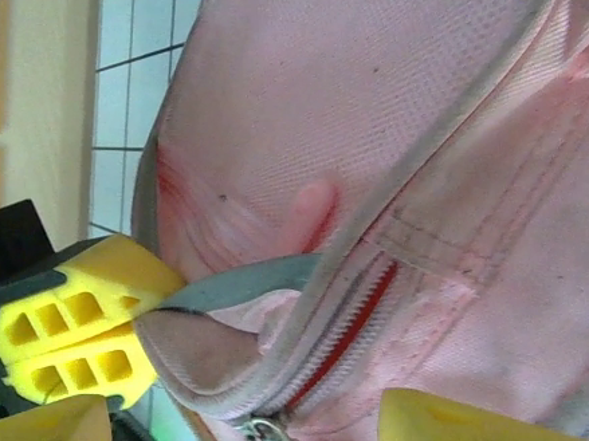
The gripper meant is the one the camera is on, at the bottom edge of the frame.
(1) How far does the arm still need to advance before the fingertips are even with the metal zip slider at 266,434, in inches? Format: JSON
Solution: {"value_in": 1.0}
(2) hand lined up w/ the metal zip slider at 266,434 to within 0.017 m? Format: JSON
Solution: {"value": false}
